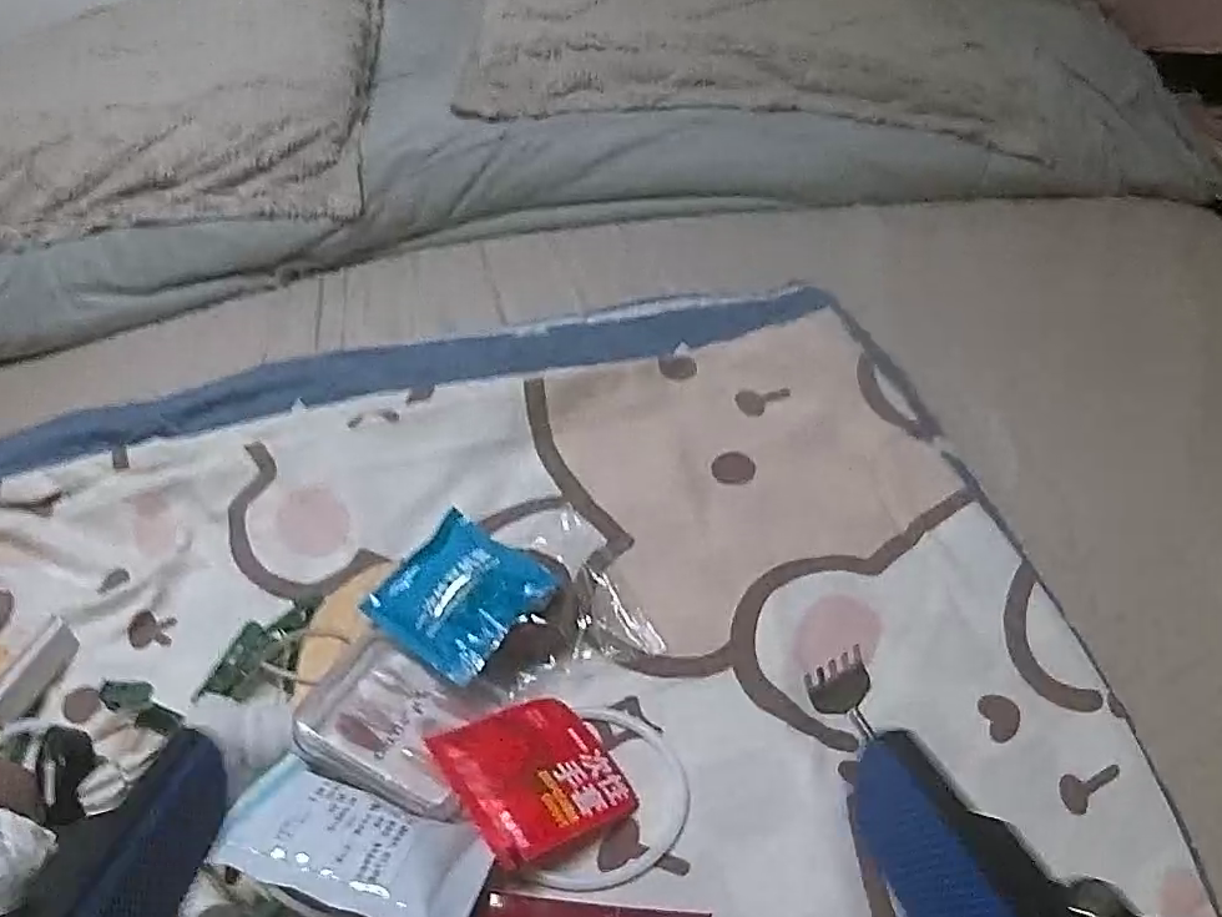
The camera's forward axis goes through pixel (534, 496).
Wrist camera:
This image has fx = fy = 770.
Output the position of the blue packet relative to the camera: x, y, z in inches, axes x right, y up, z backward.
(-1.4, -1.3, -12.7)
